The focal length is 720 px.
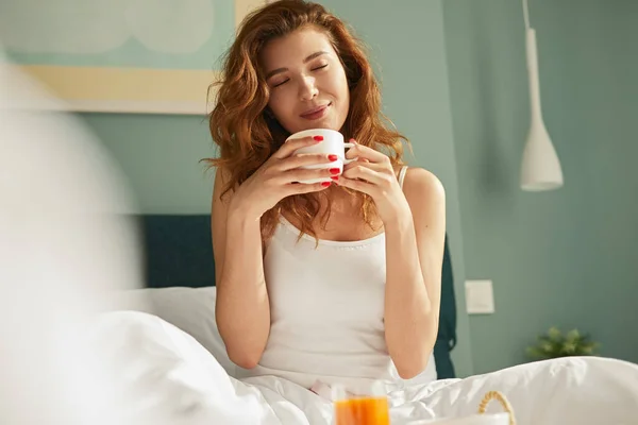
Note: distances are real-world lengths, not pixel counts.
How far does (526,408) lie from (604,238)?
1.81 m

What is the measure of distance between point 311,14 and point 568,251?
1522mm

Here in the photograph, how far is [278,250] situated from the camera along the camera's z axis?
154 cm

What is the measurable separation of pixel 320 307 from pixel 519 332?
1.35 m

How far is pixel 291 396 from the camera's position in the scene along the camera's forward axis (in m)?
1.26

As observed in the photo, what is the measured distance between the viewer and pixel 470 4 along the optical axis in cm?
272

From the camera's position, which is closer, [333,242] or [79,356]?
[79,356]

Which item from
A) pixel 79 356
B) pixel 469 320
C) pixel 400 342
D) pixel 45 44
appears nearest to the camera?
pixel 79 356

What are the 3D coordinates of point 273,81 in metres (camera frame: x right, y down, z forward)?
(-0.10, -0.28, 1.54)

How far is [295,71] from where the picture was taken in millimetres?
1516

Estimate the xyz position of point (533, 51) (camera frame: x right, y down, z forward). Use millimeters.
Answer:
(758, -570, 2551)

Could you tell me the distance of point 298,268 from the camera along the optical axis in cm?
149

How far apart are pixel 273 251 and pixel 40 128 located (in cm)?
91

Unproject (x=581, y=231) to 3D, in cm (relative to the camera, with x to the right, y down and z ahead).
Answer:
(97, 7, 266)

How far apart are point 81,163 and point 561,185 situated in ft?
5.50

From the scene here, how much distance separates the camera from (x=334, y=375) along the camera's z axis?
4.69ft

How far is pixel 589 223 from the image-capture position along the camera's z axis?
8.74ft

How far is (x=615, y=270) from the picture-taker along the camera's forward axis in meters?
2.63

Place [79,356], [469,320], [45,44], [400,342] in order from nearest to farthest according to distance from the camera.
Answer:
[79,356] → [400,342] → [45,44] → [469,320]

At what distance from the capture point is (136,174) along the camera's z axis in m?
2.12

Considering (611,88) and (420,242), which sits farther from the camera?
(611,88)

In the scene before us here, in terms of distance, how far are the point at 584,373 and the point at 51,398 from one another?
70 centimetres

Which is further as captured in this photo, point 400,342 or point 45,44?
point 45,44
